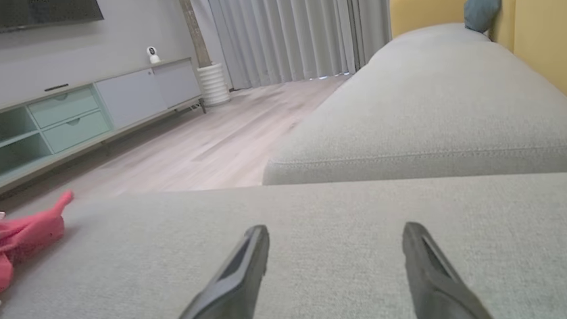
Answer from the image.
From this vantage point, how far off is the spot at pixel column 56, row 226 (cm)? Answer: around 40 cm
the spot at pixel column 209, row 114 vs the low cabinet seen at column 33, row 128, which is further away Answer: the spot at pixel column 209, row 114
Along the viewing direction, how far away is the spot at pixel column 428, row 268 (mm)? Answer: around 77 mm
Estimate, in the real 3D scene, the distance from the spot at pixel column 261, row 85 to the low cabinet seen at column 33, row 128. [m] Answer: around 2.52 m
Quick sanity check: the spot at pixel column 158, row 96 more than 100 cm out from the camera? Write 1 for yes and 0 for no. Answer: 1
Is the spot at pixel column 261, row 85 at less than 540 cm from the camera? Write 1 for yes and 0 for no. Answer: 1
